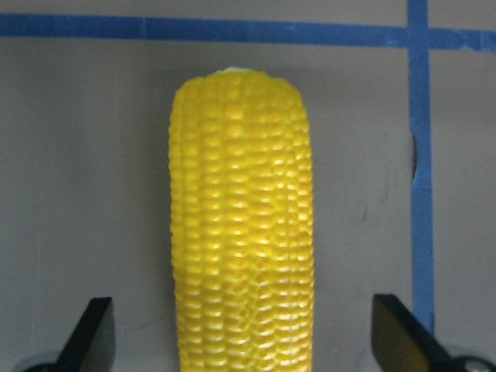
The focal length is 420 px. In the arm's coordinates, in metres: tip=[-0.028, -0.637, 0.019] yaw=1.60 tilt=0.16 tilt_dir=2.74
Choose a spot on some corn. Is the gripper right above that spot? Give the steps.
Corn: pixel (241, 150)
Spot straight below the gripper: (238, 305)
Offset right in the picture ≈ -0.002 m
Offset up in the picture ≈ 0.058 m
Picture right, in the arm's axes = (cos(yaw), sin(yaw)) = (cos(1.60), sin(1.60)) = (-0.029, 1.000)
Picture up, in the arm's axes = (-sin(yaw), cos(yaw)) = (-1.000, -0.029)
Move = offset right · picture right + offset up · picture up = -0.002 · (-0.029, 1.000) + 0.058 · (-1.000, -0.029) = (-0.058, -0.004) m
New position = tip + move = (-0.028, -0.637) + (-0.058, -0.004) = (-0.086, -0.641) m
Length of the move = √((-0.058)² + (-0.004)²) = 0.058 m
Lined up (within 0.02 m)? 0.058 ≥ 0.02, so no
